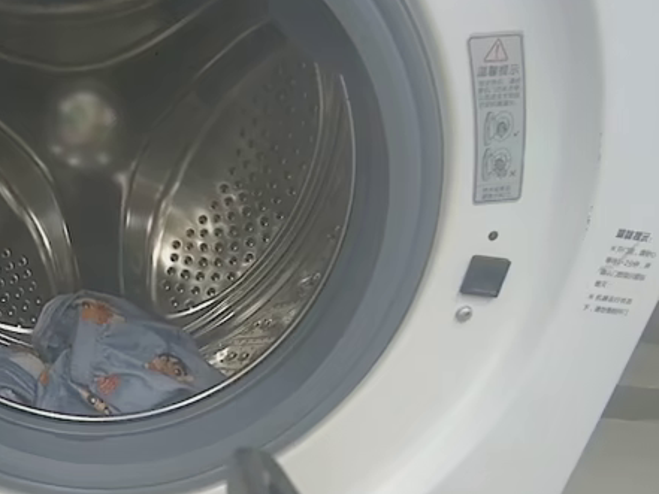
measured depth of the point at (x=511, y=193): 408 millimeters
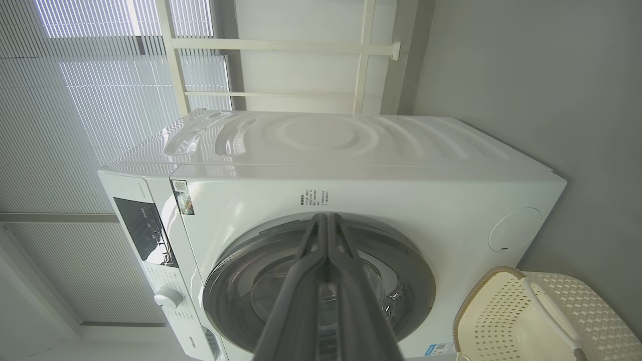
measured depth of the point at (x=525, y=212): 429 millimeters
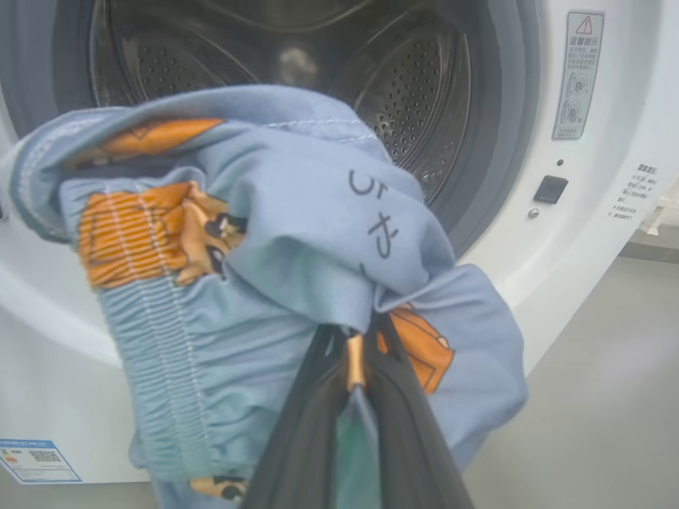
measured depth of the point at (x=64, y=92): 197 millimeters
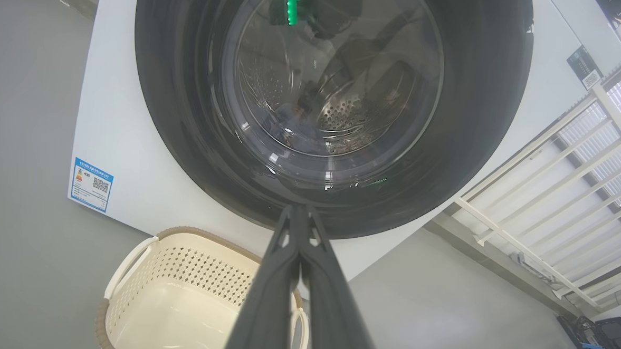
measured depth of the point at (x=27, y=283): 358 millimeters
